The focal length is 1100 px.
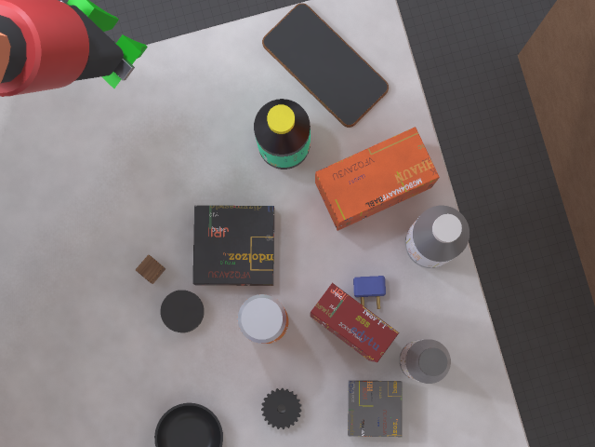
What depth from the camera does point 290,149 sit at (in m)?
1.233

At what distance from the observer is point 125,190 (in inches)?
52.78

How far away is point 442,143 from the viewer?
206.3 centimetres

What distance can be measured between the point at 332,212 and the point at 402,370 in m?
0.207

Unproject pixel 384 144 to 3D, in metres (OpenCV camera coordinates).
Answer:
(0.100, -0.090, 1.256)

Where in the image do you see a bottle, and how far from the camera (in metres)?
[437, 237], 1.160 metres

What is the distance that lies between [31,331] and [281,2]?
0.994 meters

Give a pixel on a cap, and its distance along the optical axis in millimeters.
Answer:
[182,311], 1307 millimeters

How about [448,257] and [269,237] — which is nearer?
[448,257]

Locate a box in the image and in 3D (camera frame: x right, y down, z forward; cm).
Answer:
(376, 178), at (9.0, -5.2, 125.2)

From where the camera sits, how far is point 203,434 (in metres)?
1.303

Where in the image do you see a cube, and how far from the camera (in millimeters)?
[150,269], 1305 millimeters

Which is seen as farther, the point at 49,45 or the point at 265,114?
the point at 265,114

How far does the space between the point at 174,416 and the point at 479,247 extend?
904 millimetres

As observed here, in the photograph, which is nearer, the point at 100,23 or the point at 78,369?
the point at 100,23

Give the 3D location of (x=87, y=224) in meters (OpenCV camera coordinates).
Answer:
(-0.255, 0.002, 1.336)

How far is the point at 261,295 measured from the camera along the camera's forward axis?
119.3 cm

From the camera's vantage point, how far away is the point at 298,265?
132.8cm

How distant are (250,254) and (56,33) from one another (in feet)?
1.709

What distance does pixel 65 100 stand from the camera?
1354mm

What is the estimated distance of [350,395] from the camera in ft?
4.222
